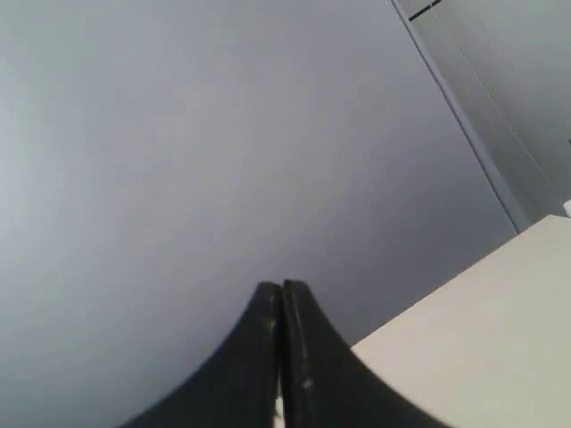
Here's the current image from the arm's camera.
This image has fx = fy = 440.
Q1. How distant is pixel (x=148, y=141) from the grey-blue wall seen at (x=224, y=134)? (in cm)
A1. 14.1cm.

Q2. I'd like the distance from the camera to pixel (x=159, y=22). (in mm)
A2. 817mm.

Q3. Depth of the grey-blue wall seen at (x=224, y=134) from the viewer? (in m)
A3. 0.842m.

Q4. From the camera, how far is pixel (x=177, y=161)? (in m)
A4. 0.833m.

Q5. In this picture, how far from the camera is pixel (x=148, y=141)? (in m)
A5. 0.824m.

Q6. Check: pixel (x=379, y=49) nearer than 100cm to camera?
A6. Yes.

